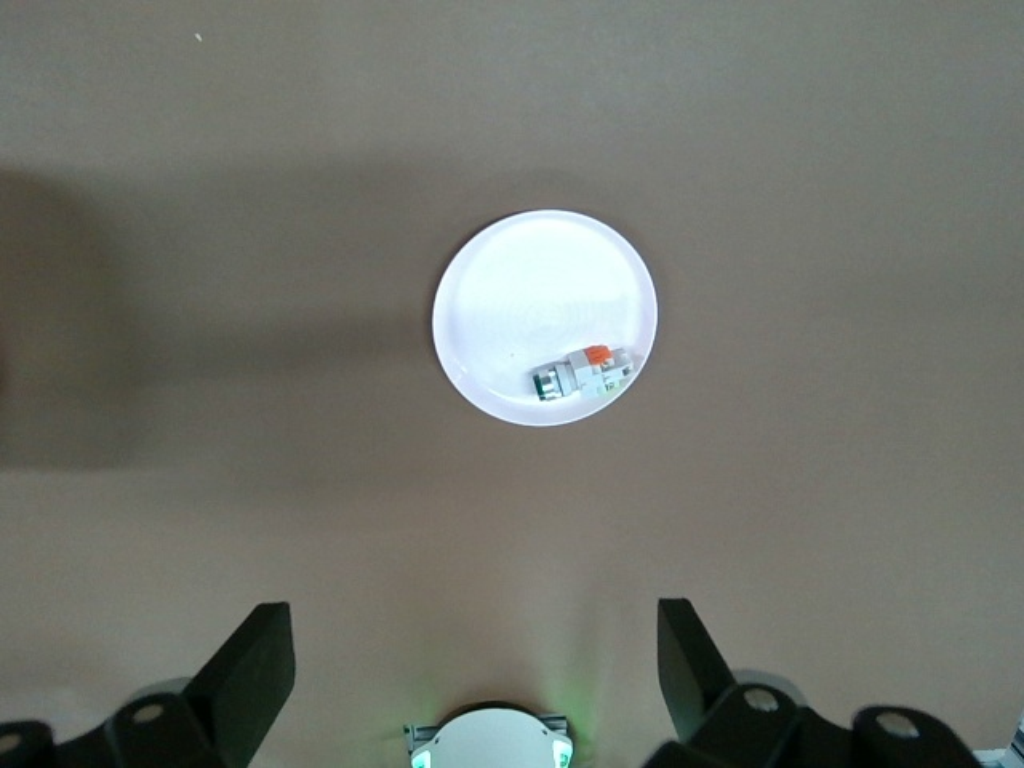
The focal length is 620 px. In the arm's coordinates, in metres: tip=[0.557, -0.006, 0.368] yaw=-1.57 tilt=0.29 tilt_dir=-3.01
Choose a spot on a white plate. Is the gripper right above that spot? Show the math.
White plate: at (549, 284)
Spot straight below the gripper: (478, 282)
Error right in the picture ≈ 0.058 m
Error up in the picture ≈ -0.004 m
Picture right, in the arm's axes = (cos(yaw), sin(yaw)) = (cos(-1.57), sin(-1.57)) = (0.001, -1.000)
Picture up, in the arm's axes = (-sin(yaw), cos(yaw)) = (1.000, 0.001)
Move = error right * picture right + error up * picture up = 0.058 * (0.001, -1.000) + (-0.004) * (1.000, 0.001) = (-0.004, -0.058) m
Target = tip + move = (0.557, -0.006) + (-0.004, -0.058) = (0.553, -0.064) m
Length of the move = sqrt((-0.004)^2 + (-0.058)^2) = 0.058 m
Lined up (within 0.02 m)? 0.058 >= 0.02, so no
